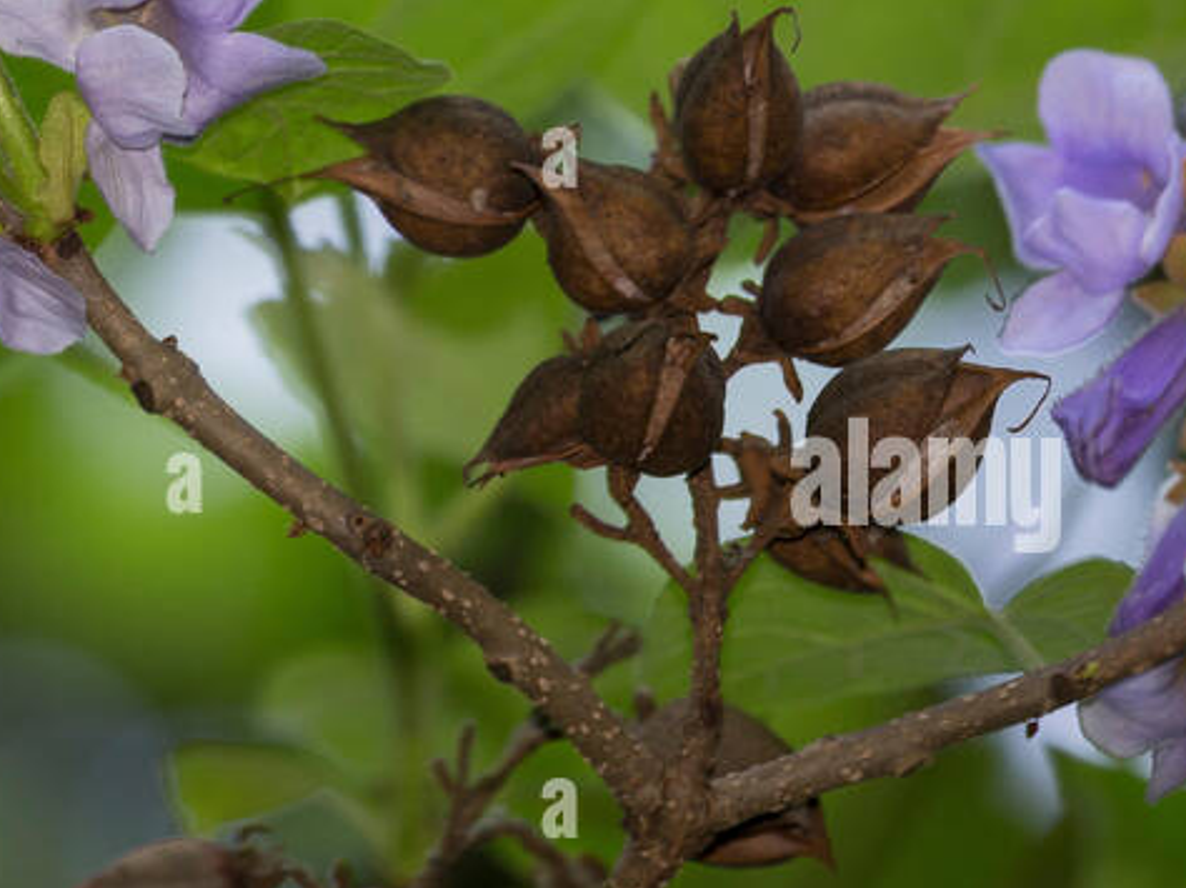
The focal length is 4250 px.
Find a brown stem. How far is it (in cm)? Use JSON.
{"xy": [1024, 694], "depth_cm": 58.8}
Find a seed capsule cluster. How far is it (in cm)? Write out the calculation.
Pixel: (674, 258)
Edges: (349, 128), (992, 408)
Size in pixels = sqrt((992 - 349)**2 + (408 - 128)**2) = 701 px
True size ~ 10.1 cm
Distance from the camera = focal length * true size / size in pixels = 4250 * 10.1 / 701 = 61.2 cm
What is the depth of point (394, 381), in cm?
89.0
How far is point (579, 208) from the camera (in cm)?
60.7
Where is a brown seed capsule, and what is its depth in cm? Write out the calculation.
Pixel: (907, 426)
Edges: (839, 469), (1029, 368)
Size in pixels = sqrt((1029 - 839)**2 + (469 - 368)**2) = 215 px
True size ~ 3.1 cm
Distance from the camera = focal length * true size / size in pixels = 4250 * 3.1 / 215 = 61.3 cm
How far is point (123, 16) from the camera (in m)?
0.616
